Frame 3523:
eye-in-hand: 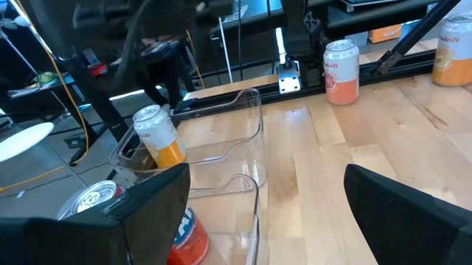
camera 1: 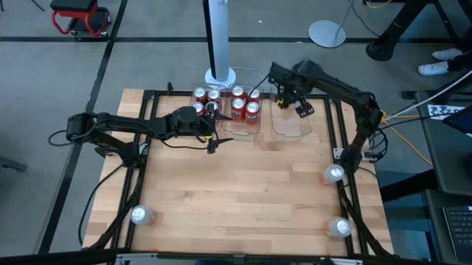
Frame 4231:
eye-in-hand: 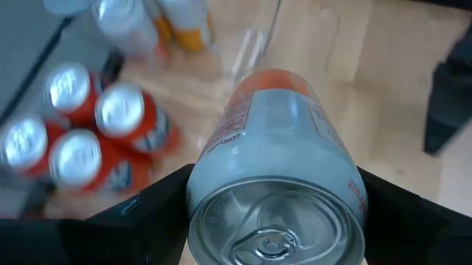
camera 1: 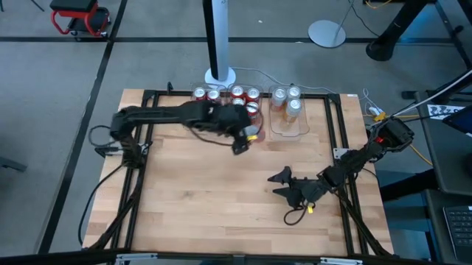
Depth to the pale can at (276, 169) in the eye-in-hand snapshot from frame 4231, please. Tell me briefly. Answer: Approximately 0.08 metres.
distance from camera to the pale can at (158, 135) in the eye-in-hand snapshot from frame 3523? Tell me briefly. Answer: Maybe 0.44 metres.
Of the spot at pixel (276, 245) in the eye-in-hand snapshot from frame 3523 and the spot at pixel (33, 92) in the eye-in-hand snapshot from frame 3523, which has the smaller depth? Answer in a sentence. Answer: It's the spot at pixel (276, 245) in the eye-in-hand snapshot from frame 3523.
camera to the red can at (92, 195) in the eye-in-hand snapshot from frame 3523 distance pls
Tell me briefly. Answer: 0.29 metres from the camera.
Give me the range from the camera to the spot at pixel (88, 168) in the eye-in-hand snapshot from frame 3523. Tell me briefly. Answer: Depth: 2.23 metres.
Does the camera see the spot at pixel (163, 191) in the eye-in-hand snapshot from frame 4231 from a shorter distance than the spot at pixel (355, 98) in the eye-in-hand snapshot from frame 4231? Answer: yes
